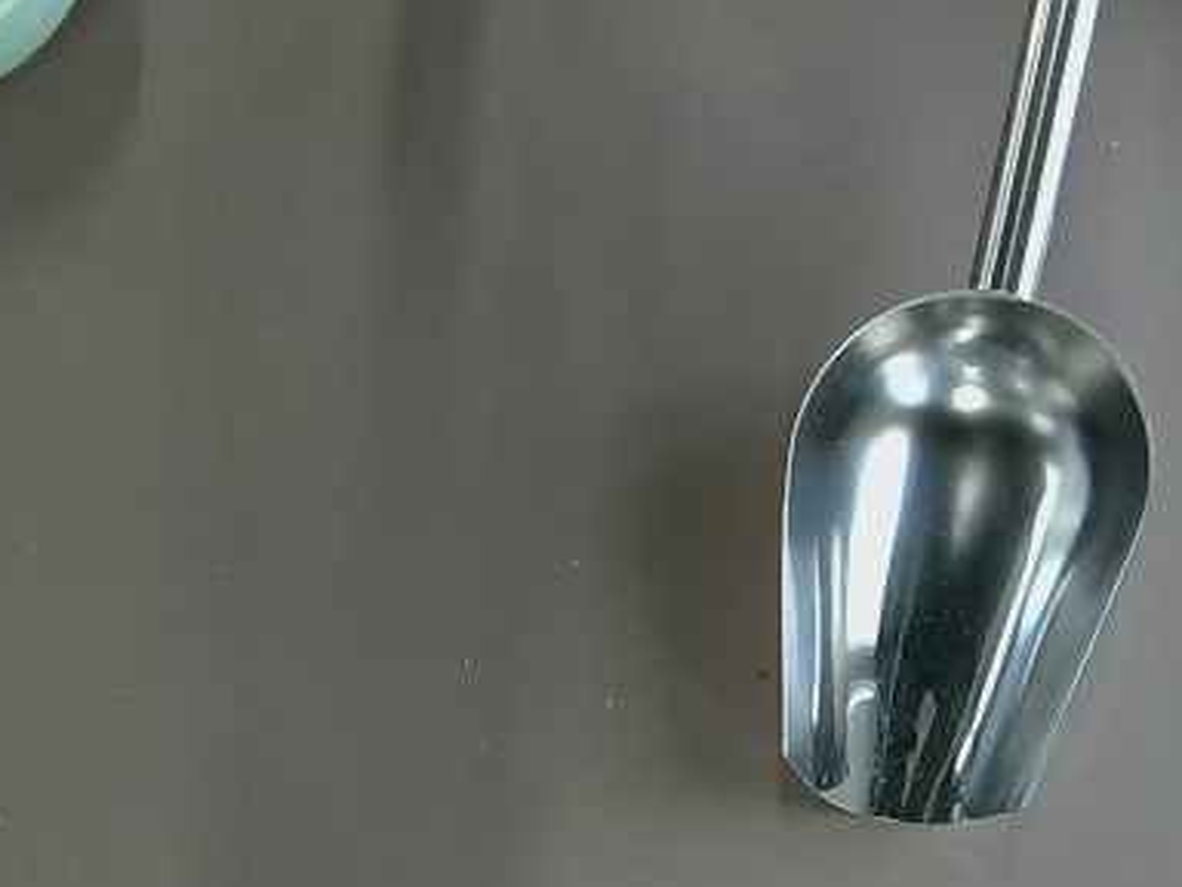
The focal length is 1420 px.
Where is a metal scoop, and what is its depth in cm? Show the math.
Position in the image: (971, 457)
Edge pixels: (841, 345), (1143, 420)
Span in the image = sqrt((1143 - 841)**2 + (420 - 345)**2) = 311 px
Physical span ~ 8.1 cm
Distance from the camera = focal length * physical span / span in the image = 1420 * 8.1 / 311 = 37.0 cm
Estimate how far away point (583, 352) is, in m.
0.42
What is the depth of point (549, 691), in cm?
41.5
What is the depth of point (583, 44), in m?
0.43
